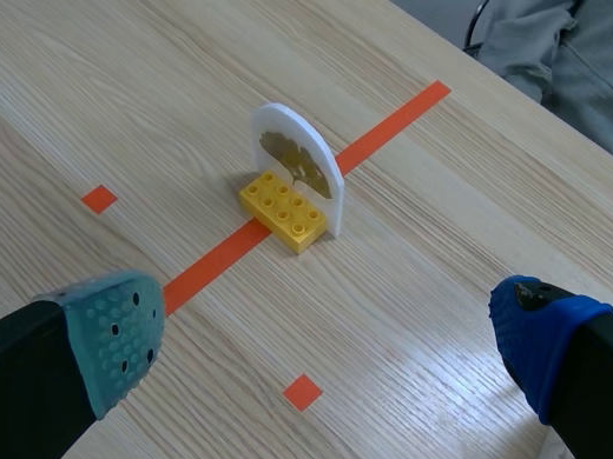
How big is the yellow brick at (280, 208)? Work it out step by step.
Physical size ≈ 6.6 cm
Endpoints: (252, 183), (315, 238)
Size in the image = √((315 − 252)² + (238 − 183)²) = 84 px
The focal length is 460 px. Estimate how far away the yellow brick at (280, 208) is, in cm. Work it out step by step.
Distance from the camera = focal length × physical size / size in the image = 460 × 6.6 / 84 = 36.1 cm
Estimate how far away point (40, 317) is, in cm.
8.3
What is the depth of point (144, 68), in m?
0.42
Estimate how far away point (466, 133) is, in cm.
46.6
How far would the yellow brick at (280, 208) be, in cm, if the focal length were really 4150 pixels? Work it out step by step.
Distance from the camera = focal length × physical size / size in the image = 4150 × 6.6 / 84 = 326.1 cm
